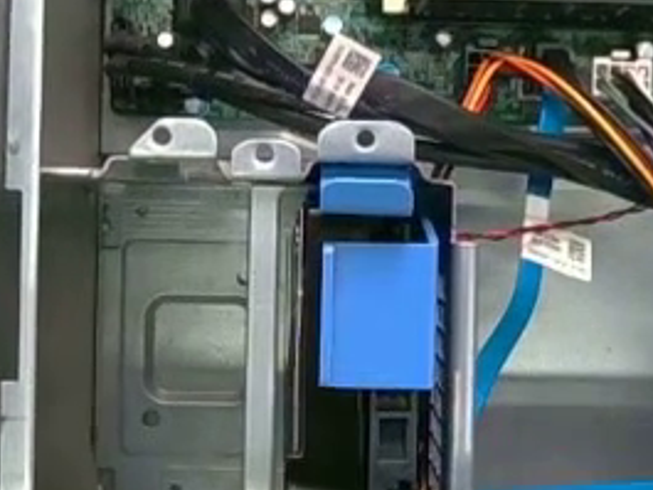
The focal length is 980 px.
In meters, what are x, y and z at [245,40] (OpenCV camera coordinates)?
(-0.021, -0.054, 0.256)

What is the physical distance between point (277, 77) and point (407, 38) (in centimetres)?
7.6

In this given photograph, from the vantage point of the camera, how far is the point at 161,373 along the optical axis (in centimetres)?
33.3

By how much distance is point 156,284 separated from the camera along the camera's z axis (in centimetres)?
33.2

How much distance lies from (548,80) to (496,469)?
0.463 ft

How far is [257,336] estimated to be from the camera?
18.0 cm

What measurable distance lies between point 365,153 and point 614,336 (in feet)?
0.64

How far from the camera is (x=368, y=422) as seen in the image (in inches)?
7.23

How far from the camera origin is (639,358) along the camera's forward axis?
340 millimetres

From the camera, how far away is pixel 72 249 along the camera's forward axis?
29.0 centimetres

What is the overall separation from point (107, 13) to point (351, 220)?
16.8cm

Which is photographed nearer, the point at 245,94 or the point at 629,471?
the point at 245,94

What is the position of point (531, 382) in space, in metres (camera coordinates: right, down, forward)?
(0.071, 0.047, 0.340)

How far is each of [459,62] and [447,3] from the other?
26mm

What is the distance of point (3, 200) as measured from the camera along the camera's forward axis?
164 millimetres

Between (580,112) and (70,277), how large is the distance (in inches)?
6.07

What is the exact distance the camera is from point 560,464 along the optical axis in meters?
0.34

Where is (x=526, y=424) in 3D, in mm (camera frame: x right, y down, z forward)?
(69, 62, 341)

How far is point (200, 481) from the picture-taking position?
0.33m
